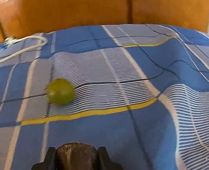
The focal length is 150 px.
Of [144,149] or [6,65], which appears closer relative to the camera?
[144,149]

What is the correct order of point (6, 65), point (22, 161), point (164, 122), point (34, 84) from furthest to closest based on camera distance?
point (6, 65) → point (34, 84) → point (164, 122) → point (22, 161)

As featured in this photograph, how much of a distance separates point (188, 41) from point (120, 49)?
0.206m

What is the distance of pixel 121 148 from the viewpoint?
12.2 cm

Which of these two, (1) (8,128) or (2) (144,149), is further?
(1) (8,128)

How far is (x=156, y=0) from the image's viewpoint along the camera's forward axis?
403 mm

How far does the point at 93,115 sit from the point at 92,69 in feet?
0.299

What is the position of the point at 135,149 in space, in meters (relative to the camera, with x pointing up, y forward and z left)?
(-0.054, 0.119, -0.028)

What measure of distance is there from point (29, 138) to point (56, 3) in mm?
367

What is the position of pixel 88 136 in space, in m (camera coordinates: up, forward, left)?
(-0.049, 0.134, 0.014)

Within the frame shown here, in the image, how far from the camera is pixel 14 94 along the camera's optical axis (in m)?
0.189

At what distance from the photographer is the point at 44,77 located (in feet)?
0.706

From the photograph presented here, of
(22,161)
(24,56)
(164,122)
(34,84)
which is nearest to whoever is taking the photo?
(22,161)

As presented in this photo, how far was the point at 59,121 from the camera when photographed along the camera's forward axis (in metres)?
0.149

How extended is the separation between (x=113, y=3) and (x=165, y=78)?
30.7cm

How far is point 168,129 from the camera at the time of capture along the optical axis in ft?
0.409

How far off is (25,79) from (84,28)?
226 mm

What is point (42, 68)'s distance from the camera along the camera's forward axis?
0.235m

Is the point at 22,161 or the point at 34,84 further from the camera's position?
the point at 34,84

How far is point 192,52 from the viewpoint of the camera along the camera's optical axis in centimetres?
28.6

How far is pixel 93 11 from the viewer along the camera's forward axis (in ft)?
1.295

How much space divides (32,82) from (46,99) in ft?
0.161

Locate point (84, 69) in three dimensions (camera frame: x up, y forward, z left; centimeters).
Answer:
(2.4, 22.7, 3.1)
